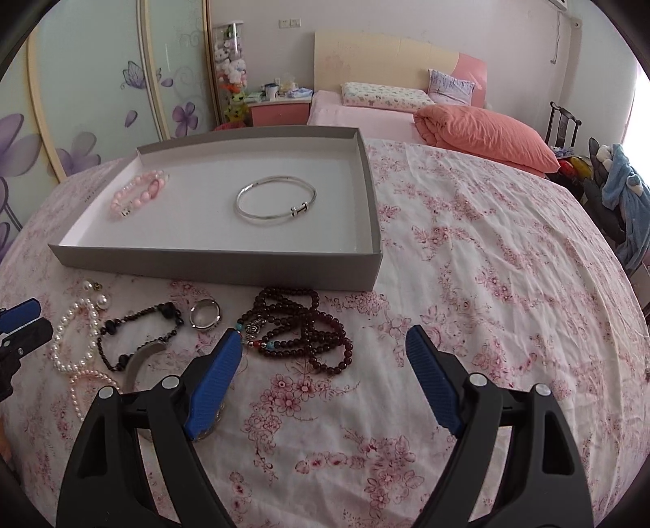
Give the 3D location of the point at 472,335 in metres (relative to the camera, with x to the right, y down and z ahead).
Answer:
(0.094, 0.046, 0.135)

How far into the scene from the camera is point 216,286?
0.158 meters

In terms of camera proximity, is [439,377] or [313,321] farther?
[313,321]

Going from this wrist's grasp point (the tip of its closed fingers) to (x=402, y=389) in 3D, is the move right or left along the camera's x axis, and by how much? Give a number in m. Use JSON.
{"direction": "right", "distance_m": 0.040}

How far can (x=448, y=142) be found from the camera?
2.908 ft

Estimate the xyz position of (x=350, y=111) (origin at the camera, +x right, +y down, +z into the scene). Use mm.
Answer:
(162, -934, 1332)

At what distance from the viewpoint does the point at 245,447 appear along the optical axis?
95mm

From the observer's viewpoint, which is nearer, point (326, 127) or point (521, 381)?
point (521, 381)

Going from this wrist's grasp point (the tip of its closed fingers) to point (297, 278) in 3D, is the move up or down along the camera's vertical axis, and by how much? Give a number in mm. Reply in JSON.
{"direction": "up", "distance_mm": 28}

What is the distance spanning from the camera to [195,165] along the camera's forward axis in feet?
0.895

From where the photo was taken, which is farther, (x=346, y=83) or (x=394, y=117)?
(x=346, y=83)

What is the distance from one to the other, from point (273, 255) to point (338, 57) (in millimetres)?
2088

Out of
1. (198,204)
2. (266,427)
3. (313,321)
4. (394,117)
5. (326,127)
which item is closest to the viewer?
(266,427)

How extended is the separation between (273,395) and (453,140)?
3.578 ft

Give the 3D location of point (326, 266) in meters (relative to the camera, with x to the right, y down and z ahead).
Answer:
(0.001, 0.002, 0.137)

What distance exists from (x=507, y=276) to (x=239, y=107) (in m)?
2.120

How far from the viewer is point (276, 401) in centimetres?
11.3

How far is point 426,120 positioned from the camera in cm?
113.2

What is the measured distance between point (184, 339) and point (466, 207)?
0.880 ft

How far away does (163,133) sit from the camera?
117.6cm

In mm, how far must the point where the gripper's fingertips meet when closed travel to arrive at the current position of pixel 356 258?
42

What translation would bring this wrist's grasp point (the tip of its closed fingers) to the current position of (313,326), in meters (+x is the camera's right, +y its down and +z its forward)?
(-0.007, -0.001, 0.010)

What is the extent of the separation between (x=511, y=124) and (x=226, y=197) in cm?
130.3

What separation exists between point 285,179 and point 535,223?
11.61 inches

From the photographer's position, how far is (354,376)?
0.403 ft

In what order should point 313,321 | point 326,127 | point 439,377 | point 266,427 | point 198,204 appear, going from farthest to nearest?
point 326,127, point 198,204, point 313,321, point 266,427, point 439,377

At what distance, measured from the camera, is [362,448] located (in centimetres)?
9.7
